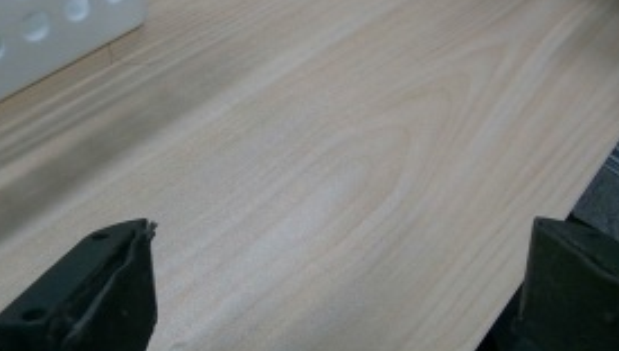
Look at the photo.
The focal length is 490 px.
Q1. Pixel x=462, y=111 closer than 400 millimeters to the lens? Return a boolean.
A1. true

Q2. Let me know whether pixel x=608, y=291 is farther from the camera than 30 millimeters. Return a boolean.
A2. true

Q3. Which is closer: pixel x=354, y=334, pixel x=131, y=273?
A3. Pixel x=354, y=334 and pixel x=131, y=273 differ in depth, and the closer of them is pixel x=131, y=273.

Q4. Can you tell me whether pixel x=219, y=325 or pixel x=190, y=181 is closer to the camera?
A4. When pixel x=219, y=325 and pixel x=190, y=181 are compared by distance to the camera, the closer is pixel x=219, y=325.

Q5. How far is pixel x=127, y=185 from me, looking through this camera? (in millimetres)
A5. The depth of pixel x=127, y=185 is 147 millimeters.

Q6. Measure how far pixel x=354, y=334 and pixel x=190, y=181 are from each other. (in millimetres)
A6. Pixel x=354, y=334 and pixel x=190, y=181 are 68 millimeters apart.

